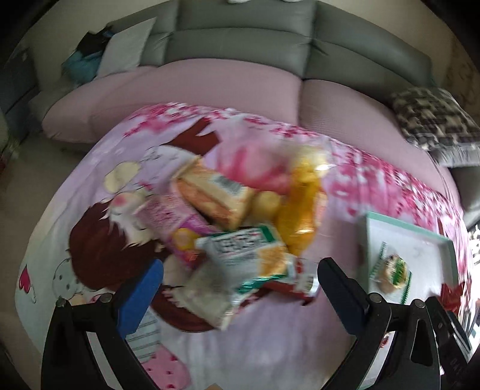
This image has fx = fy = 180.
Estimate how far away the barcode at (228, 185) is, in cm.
20.2
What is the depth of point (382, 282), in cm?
16.4
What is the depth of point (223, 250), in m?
0.14
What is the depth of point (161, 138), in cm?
29.0
